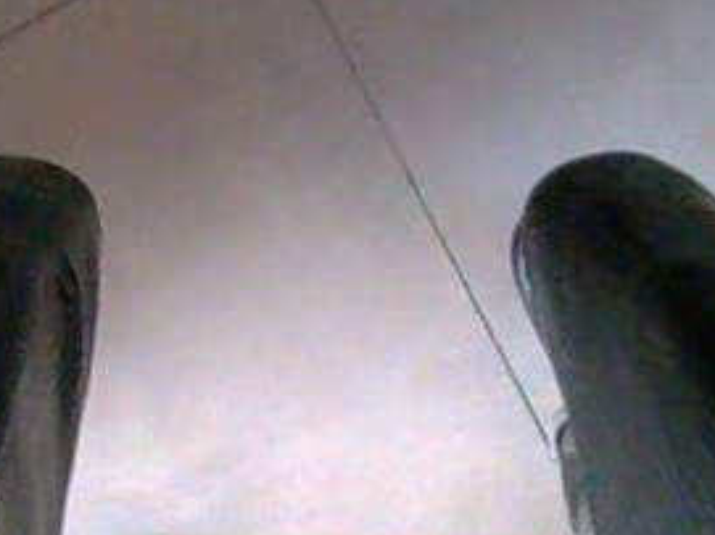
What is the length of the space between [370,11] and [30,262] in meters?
0.54

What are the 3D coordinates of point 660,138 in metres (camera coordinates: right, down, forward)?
(0.162, -0.071, 0.602)

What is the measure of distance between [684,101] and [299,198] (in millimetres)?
216

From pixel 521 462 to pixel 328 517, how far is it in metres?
0.11

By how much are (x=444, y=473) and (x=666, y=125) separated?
0.23 meters

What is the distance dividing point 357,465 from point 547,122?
0.22 m

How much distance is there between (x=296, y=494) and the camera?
25.38 inches

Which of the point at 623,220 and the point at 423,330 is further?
the point at 423,330

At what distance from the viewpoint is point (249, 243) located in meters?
0.63

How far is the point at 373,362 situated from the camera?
63.2 cm

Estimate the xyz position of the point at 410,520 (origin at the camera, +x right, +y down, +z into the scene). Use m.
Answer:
(0.028, 0.143, 0.640)

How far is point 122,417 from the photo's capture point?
2.124ft

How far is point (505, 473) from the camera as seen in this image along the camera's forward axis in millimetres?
632

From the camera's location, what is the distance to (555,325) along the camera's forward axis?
10.0cm

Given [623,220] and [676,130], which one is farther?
[676,130]

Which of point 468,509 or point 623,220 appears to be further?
point 468,509

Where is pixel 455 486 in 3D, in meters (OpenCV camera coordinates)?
(0.053, 0.122, 0.635)

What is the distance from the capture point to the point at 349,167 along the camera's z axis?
2.024ft

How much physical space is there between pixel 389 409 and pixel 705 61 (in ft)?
0.85

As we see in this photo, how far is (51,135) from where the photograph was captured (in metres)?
0.62

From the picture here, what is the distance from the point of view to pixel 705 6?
1.938 ft
